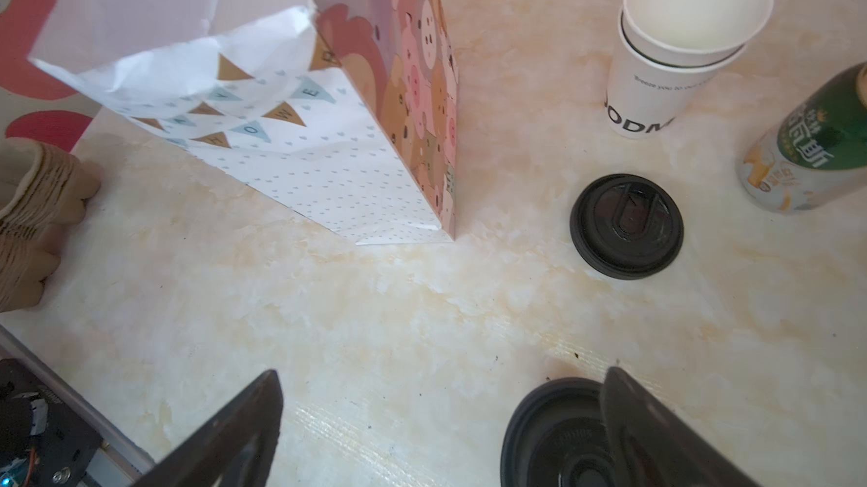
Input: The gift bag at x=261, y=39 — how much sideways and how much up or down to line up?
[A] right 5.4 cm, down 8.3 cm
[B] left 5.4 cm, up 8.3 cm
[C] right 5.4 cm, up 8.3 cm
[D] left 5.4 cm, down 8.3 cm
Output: B
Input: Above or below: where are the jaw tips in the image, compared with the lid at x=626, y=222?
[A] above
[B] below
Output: B
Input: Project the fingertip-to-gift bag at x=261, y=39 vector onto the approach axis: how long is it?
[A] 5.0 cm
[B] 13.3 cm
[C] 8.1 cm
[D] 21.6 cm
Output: A
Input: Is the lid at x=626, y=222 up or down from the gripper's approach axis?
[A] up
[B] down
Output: B
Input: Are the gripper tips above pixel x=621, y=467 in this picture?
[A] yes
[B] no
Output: A
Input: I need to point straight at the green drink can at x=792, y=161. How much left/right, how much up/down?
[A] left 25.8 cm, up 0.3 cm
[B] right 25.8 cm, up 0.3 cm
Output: B
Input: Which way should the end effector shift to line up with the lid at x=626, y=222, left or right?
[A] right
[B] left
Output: A
